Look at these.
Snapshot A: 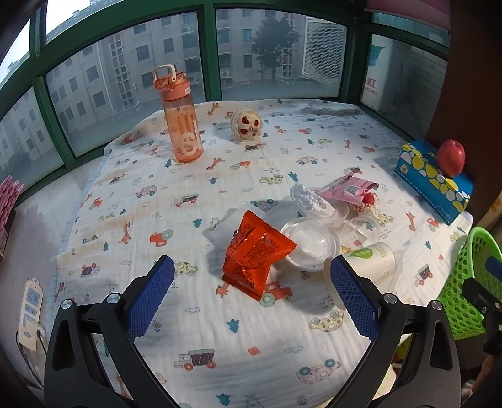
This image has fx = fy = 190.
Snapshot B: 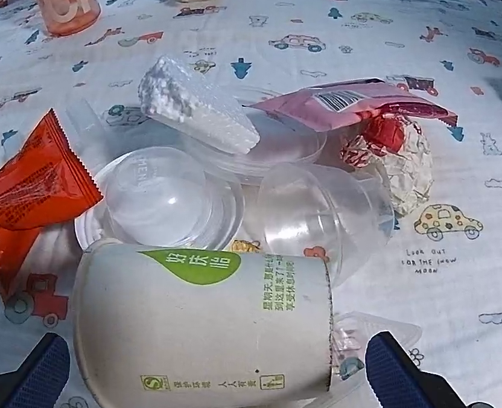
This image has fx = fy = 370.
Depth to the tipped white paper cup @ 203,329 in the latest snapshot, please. About 107 millimetres.
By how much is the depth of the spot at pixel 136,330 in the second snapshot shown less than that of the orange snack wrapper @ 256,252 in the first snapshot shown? 137 millimetres.
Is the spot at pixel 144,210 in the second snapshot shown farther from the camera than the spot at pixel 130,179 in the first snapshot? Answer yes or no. No.
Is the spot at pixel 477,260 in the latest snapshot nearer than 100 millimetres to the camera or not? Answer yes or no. No.
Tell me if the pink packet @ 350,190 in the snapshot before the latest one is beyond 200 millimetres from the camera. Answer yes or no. Yes.
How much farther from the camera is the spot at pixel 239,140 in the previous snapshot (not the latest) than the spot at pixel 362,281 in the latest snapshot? 306 millimetres.
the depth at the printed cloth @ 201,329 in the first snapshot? About 204 millimetres.
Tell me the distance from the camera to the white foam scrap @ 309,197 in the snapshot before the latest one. About 259 millimetres.
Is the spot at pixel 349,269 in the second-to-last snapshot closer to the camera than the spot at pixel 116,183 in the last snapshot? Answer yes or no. Yes.
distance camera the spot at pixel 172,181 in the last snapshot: About 206 millimetres.
